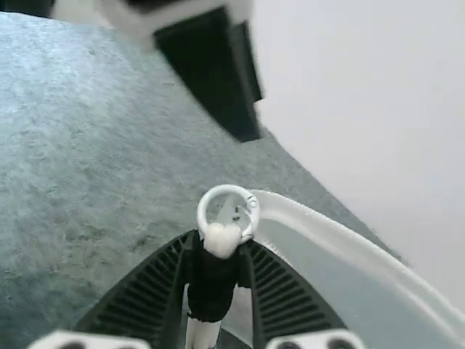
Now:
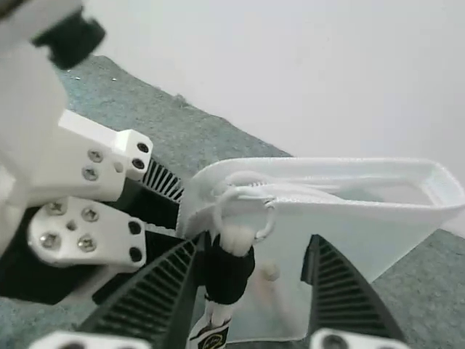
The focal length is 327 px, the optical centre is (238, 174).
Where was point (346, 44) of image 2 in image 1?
[409, 100]
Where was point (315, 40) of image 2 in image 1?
[380, 86]
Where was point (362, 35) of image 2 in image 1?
[427, 97]
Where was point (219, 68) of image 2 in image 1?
[278, 83]
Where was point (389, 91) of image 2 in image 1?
[436, 157]
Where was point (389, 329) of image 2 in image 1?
on the gripper
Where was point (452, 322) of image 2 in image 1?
out of view
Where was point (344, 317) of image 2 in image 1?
on the gripper
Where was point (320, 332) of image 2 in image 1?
on the gripper
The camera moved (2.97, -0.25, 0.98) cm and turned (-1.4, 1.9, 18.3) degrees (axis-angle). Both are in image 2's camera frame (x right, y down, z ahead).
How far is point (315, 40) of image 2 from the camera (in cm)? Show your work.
In image 1: (380, 86)
Lens distortion: small
With the camera's turn undone = (380, 86) rotated by (1.4, -1.9, -18.3) degrees = (333, 40)
Parallax in x = 333 − 315 = 18 px
Pixels from centre = 333 − 238 = 95 px
Depth = (focal length × move right − pixels from centre × move ahead) ÷ parallax = (327 × 2.97 − 95 × 0.98) ÷ 18 = (971.19 − 93.1) ÷ 18 = 878.09 ÷ 18 = 48.8 cm
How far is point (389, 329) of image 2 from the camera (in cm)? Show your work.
In image 1: it moves with the camera, so can't triangulate
Estimated depth ≈ 8.1 cm
